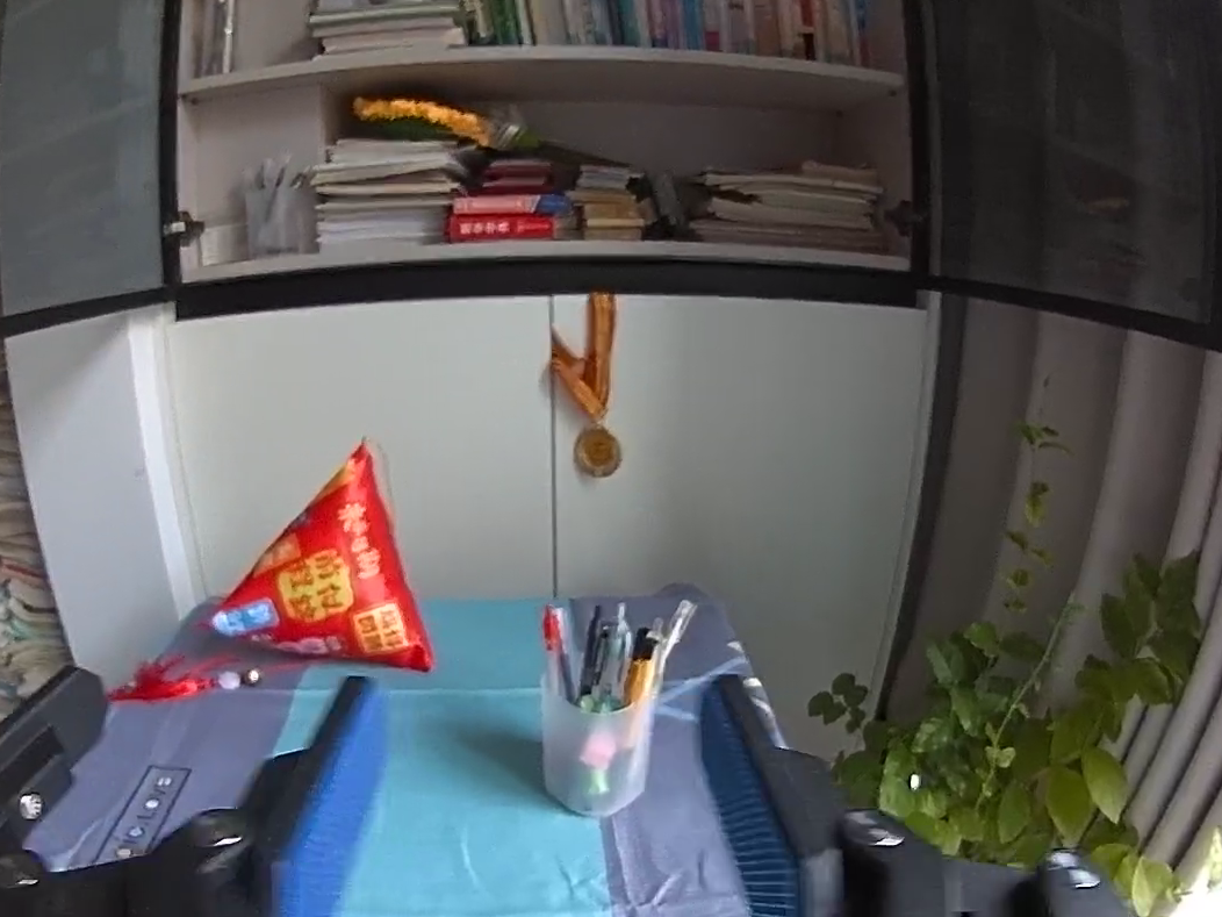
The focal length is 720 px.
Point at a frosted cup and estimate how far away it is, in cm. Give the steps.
Position in the image: (594, 756)
Edges: (542, 743), (648, 756)
Apparent size = √((648 - 542)² + (756 - 743)²) = 107 px
Real size ≈ 7.2 cm
Distance from the camera = focal length · real size / apparent size = 720 · 7.2 / 107 = 48.4 cm
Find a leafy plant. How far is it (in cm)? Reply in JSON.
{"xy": [1000, 772], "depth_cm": 58.3}
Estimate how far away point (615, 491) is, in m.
0.949
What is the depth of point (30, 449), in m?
0.841
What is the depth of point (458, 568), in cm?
98.3
